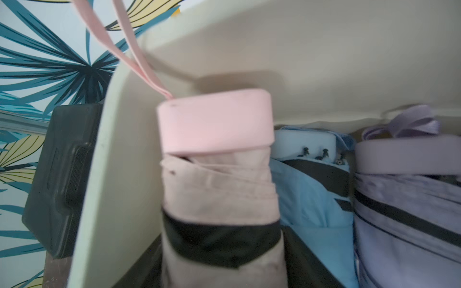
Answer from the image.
Depth aside, aligning with the lilac umbrella at column 404, row 199 needs a move of 11.2 cm to the right and 1.2 cm up.
Relative to the jaws, the side-to-side position of the blue umbrella at column 312, row 199 is 5.8 cm to the right.
According to the wrist camera, the blue umbrella at column 312, row 199 sits relative to the claw's center line at 0.4 cm up.
The lateral offset of the pink umbrella at column 214, row 124 from the gripper fingertips is 0.6 cm to the left.
The gripper, to aim squarely at the pink umbrella at column 214, row 124, must move in the image up.
